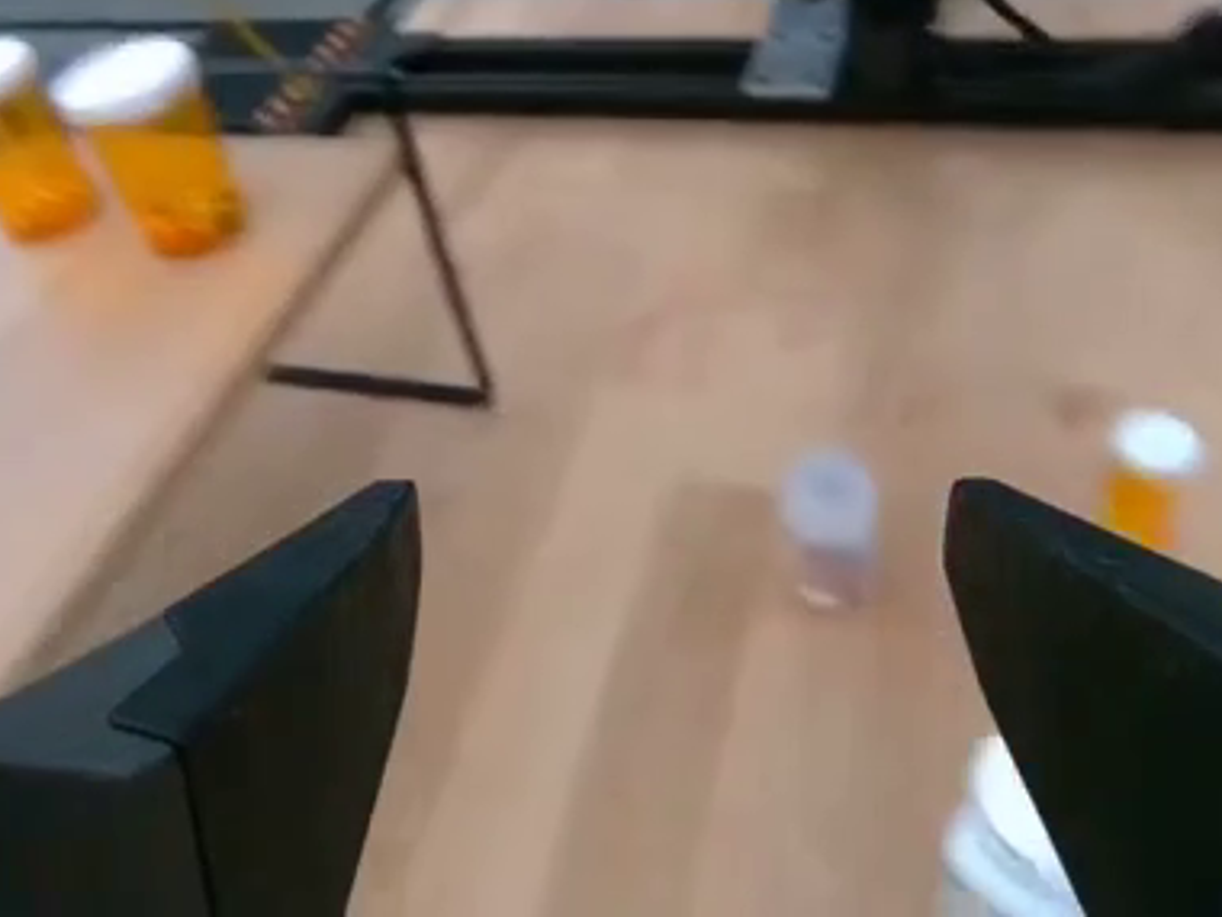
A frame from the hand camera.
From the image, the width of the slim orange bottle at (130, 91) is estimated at 41 mm.
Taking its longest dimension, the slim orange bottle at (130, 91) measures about 74 mm.
